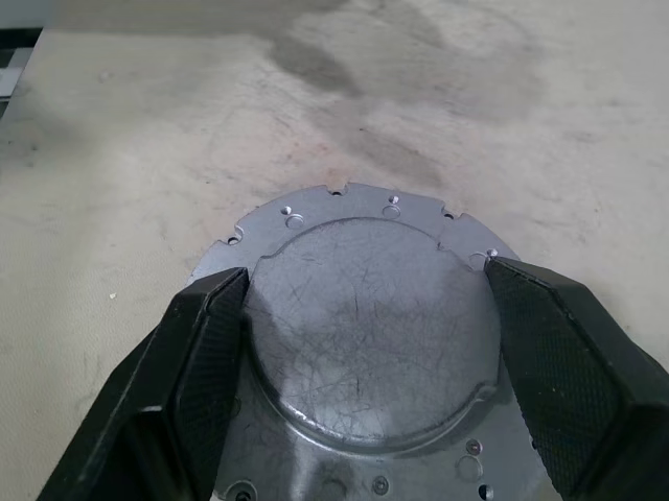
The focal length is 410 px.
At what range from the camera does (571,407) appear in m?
0.066

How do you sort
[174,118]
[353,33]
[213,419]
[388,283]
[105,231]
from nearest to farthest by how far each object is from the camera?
[213,419]
[388,283]
[105,231]
[174,118]
[353,33]

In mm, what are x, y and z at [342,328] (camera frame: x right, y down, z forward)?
(3, 18, 93)

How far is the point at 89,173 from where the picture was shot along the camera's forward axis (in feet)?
0.473

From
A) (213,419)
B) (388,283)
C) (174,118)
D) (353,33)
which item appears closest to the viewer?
(213,419)

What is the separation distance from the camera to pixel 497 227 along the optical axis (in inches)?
5.62

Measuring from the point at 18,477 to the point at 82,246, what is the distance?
0.063 metres

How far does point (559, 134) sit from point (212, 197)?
0.143 meters

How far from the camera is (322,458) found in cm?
8.0

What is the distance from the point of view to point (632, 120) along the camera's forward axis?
0.179 metres

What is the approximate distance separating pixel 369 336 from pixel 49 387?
0.273 ft

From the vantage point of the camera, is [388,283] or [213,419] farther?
[388,283]

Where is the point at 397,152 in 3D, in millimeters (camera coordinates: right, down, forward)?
(26, -38, 160)

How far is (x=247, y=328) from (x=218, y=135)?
3.68 inches

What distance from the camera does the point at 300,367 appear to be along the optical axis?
0.088 m

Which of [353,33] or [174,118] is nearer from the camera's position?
[174,118]

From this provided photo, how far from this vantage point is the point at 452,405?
0.281ft

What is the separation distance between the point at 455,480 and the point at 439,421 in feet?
0.037

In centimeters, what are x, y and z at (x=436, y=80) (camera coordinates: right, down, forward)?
(4.8, -7.7, 18.7)

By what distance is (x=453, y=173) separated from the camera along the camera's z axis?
0.511 ft

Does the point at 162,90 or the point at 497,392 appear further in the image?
the point at 162,90

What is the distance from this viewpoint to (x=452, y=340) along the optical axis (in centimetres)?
9.3
